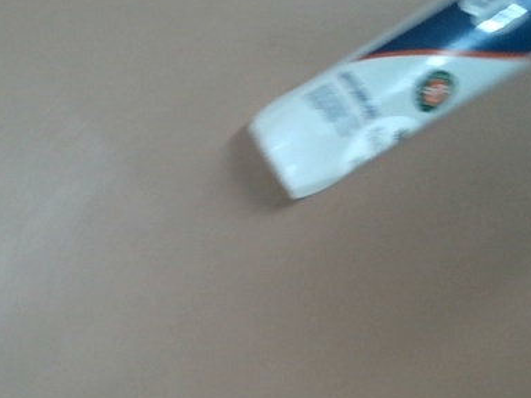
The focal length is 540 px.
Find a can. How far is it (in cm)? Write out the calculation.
Location: (491, 28)
Edge pixels: (383, 35), (435, 118)
Apparent span = √((435 − 383)² + (118 − 35)²) = 98 px
Physical span ≈ 6.9 cm
Distance from the camera = focal length × physical span ÷ apparent span = 540 × 6.9 ÷ 98 = 38.0 cm
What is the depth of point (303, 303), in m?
0.47
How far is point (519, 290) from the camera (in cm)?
48.1
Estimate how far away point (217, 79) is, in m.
0.42
